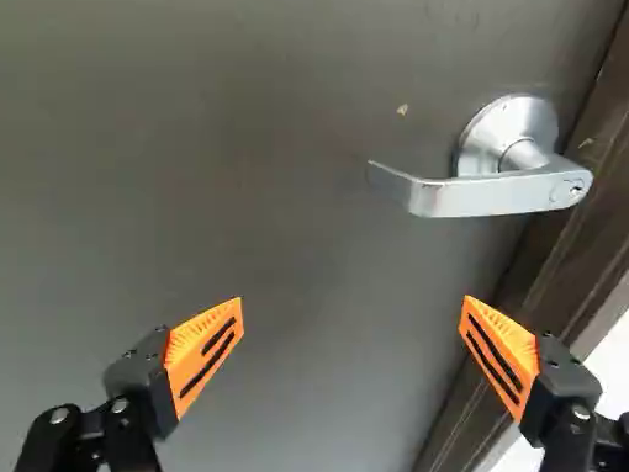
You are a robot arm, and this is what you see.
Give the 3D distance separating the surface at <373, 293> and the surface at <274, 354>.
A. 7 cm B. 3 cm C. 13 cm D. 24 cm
C.
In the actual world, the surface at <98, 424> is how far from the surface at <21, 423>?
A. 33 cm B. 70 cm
A.
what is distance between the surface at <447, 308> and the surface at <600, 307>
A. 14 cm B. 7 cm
A.
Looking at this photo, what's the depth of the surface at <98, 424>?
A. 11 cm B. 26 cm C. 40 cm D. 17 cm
A.
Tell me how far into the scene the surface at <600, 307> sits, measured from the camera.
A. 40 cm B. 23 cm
B.
